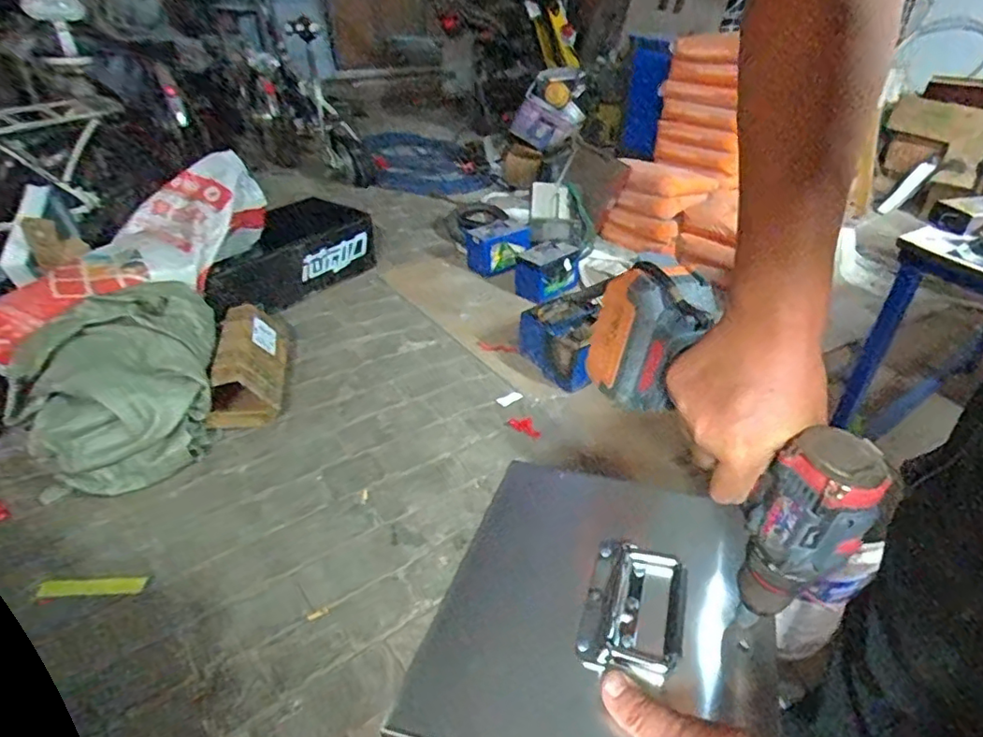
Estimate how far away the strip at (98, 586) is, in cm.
111.7
